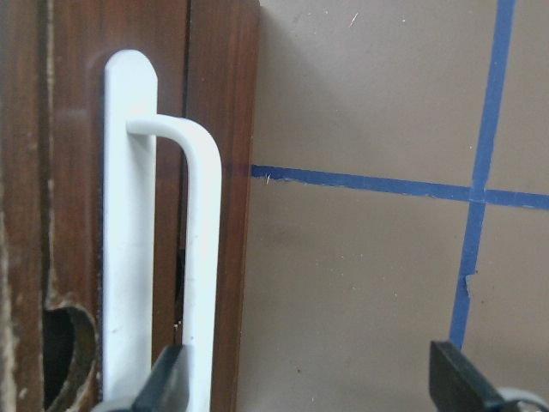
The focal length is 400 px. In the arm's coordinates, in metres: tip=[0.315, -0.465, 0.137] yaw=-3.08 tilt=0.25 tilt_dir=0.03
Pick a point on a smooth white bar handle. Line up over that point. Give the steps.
Smooth white bar handle: pixel (132, 120)
Where the gripper would land: (339, 269)
Gap right in the picture: about -0.055 m
Gap up in the picture: about 0.092 m
Picture right, in the arm's axes = (cos(yaw), sin(yaw)) = (cos(-3.08), sin(-3.08)) = (-0.998, -0.062)
Picture up, in the arm's axes = (-sin(yaw), cos(yaw)) = (0.062, -0.998)
Move = gap right * picture right + gap up * picture up = -0.055 * (-0.998, -0.062) + 0.092 * (0.062, -0.998) = (0.061, -0.088) m
Target = tip + move = (0.315, -0.465) + (0.061, -0.088) = (0.376, -0.553) m
Distance to move = sqrt(0.061^2 + (-0.088)^2) = 0.107 m
Lined up before the move (within 0.02 m)? 0.107 >= 0.02, so no
